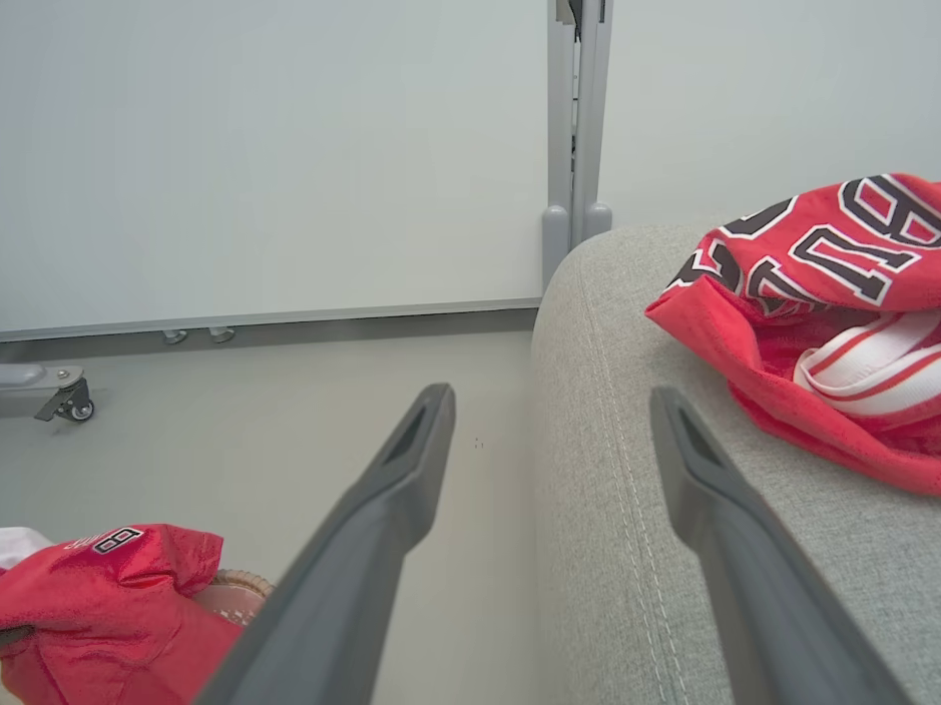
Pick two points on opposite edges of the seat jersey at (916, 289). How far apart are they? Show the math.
True span ~ 12.9 cm
Endpoints: (898, 488), (926, 181)
Span in the image = sqrt((926 - 898)**2 + (488 - 181)**2) = 308 px
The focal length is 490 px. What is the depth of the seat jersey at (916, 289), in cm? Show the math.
Distance = focal length * true span / span in the image = 490 * 12.9 / 308 = 20.5 cm
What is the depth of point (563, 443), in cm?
30.4
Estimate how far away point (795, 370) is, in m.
0.225
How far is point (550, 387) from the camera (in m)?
0.355
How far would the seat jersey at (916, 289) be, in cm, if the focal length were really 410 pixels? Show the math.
Distance = focal length * true span / span in the image = 410 * 12.9 / 308 = 17.2 cm
